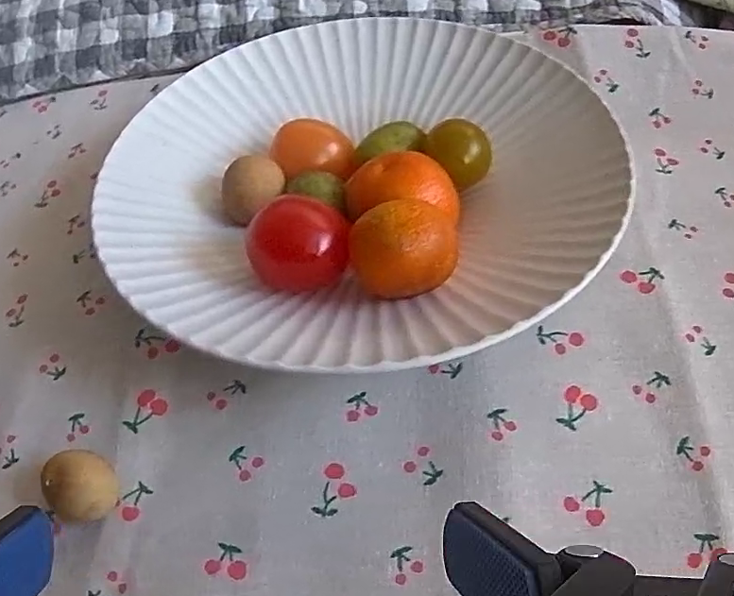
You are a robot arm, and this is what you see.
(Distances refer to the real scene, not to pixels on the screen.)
Can you measure the spot at (x=479, y=70) to the spot at (x=280, y=402)? roughly 184mm
What's the camera depth reading for the spot at (x=607, y=132)? roughly 272mm
From where this photo was taken, how far away is the spot at (x=479, y=70)? roughly 322mm
In terms of distance to the camera, which is greater: the spot at (x=633, y=589) or the spot at (x=381, y=575)? the spot at (x=381, y=575)
Estimate depth: the spot at (x=640, y=436). roughly 229mm
Find the distance between the spot at (x=378, y=442) and the camera. roughly 237mm
In this image, is the spot at (x=280, y=402) over 400mm away from the camera? Return a boolean. false
Please estimate how far the spot at (x=607, y=132) lies from the spot at (x=378, y=442). roughly 154mm
